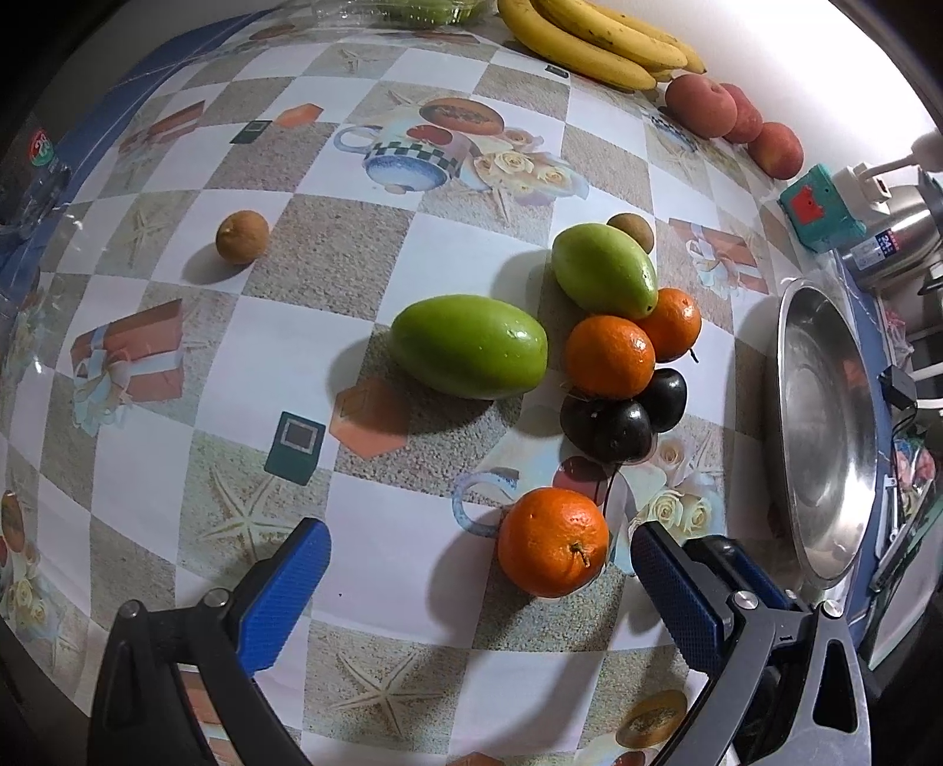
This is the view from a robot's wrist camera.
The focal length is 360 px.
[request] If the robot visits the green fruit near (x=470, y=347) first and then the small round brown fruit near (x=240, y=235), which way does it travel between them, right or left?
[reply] left
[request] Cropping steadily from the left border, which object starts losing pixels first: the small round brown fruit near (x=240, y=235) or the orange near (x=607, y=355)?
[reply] the small round brown fruit
